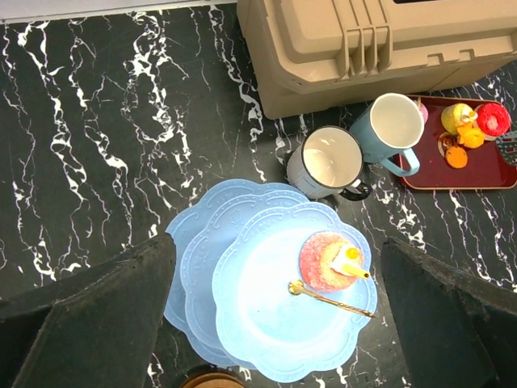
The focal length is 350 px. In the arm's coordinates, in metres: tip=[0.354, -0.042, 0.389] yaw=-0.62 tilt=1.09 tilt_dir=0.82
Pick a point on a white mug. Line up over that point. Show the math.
White mug: pixel (325, 163)
Spot straight below the gripper: (234, 252)
Offset right in the image ~ 0.133 m
Offset up in the image ~ 0.125 m
Image right, in the arm's axes = (cos(yaw), sin(yaw)) = (cos(-0.62), sin(-0.62)) = (0.814, -0.581)
Image up, in the arm's axes = (-sin(yaw), cos(yaw)) = (0.581, 0.814)
Move = offset right * image right + offset up * image up = 0.133 * (0.814, -0.581) + 0.125 * (0.581, 0.814) = (0.181, 0.024) m
New position = tip + move = (0.354, -0.042) + (0.181, 0.024) = (0.535, -0.018) m
Distance to move = sqrt(0.181**2 + 0.024**2) = 0.183 m
Lined up already (within 0.02 m)? 0.183 >= 0.02, so no
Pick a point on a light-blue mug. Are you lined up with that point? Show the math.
Light-blue mug: pixel (387, 129)
Spot straight below the gripper: (234, 252)
Offset right in the image ~ 0.222 m
Offset up in the image ~ 0.177 m
Image right, in the arm's axes = (cos(yaw), sin(yaw)) = (cos(-0.62), sin(-0.62)) = (0.814, -0.581)
Image up, in the arm's axes = (-sin(yaw), cos(yaw)) = (0.581, 0.814)
Move = offset right * image right + offset up * image up = 0.222 * (0.814, -0.581) + 0.177 * (0.581, 0.814) = (0.284, 0.015) m
New position = tip + move = (0.354, -0.042) + (0.284, 0.015) = (0.638, -0.027) m
Distance to move = sqrt(0.284**2 + 0.015**2) = 0.284 m
Lined up (within 0.02 m)? 0.284 >= 0.02, so no
